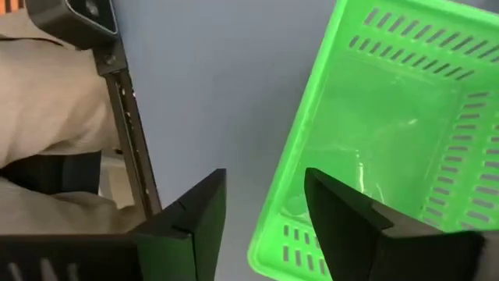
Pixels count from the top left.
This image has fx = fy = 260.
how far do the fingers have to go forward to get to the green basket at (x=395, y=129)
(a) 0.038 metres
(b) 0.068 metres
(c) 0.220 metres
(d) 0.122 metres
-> (b)
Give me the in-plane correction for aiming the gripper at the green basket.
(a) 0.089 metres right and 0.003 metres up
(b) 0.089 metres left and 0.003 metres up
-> (a)
